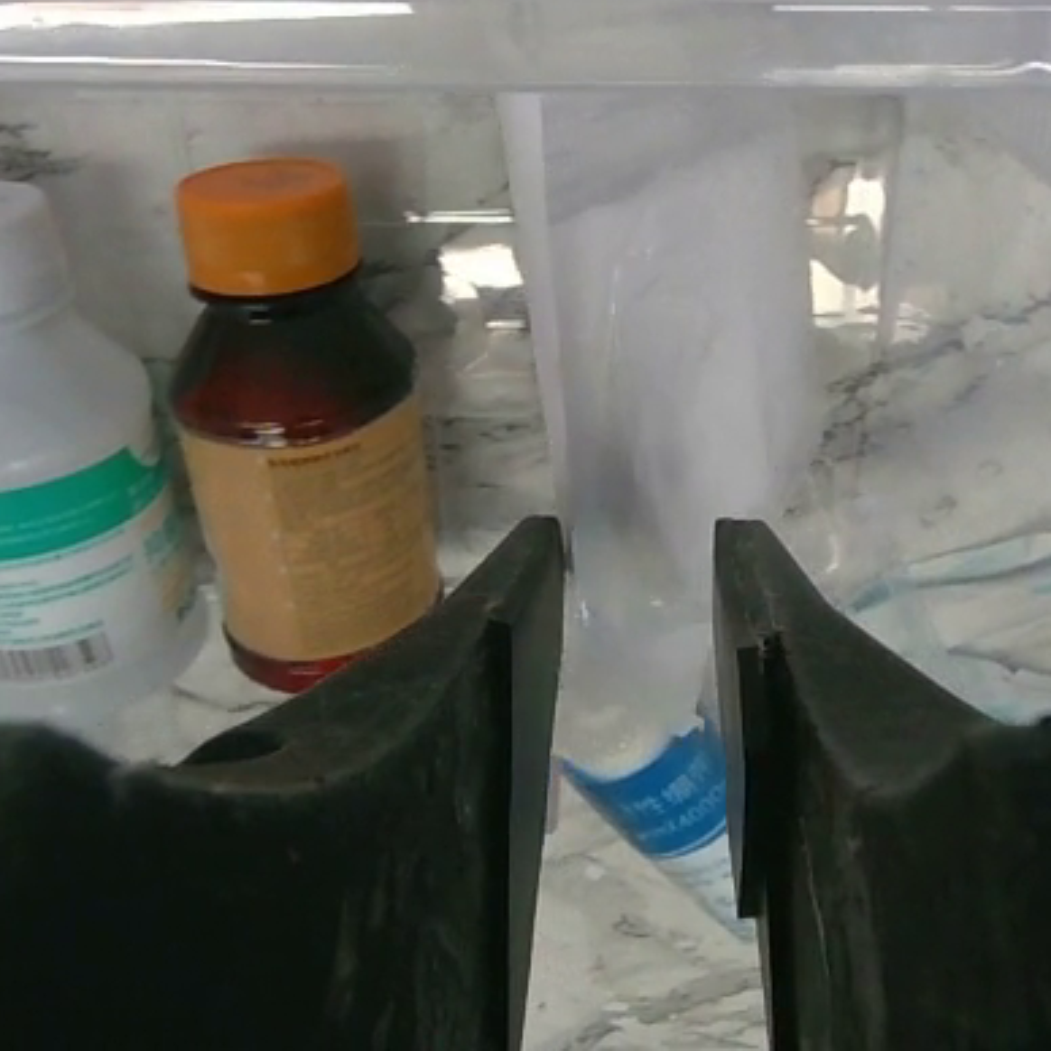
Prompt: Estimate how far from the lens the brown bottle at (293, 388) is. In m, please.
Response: 0.182 metres

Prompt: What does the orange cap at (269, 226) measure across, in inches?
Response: 1.1 inches

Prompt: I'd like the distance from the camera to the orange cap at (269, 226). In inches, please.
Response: 6.8 inches

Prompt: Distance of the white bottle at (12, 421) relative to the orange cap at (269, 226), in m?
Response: 0.057 metres

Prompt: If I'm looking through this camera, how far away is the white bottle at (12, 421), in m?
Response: 0.180 metres

